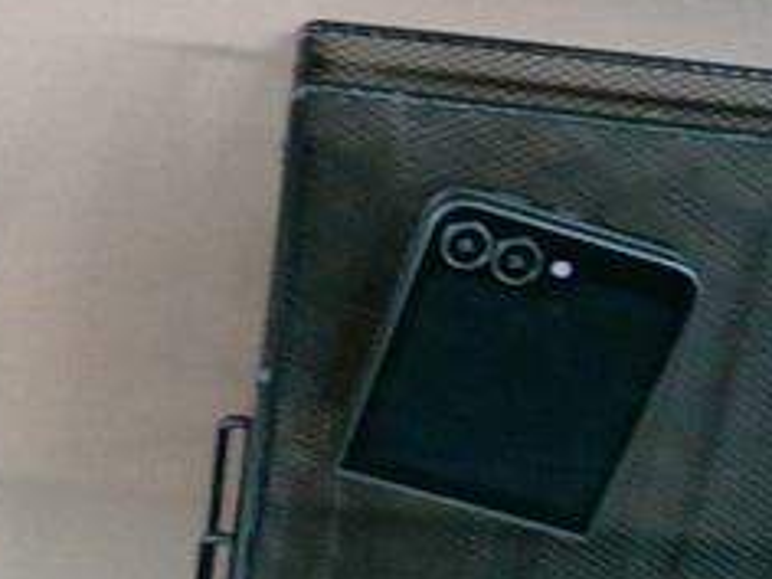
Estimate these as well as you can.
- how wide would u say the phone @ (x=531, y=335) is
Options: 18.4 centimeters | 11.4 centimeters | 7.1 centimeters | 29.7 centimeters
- 7.1 centimeters
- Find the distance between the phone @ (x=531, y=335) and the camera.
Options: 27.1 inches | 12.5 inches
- 12.5 inches
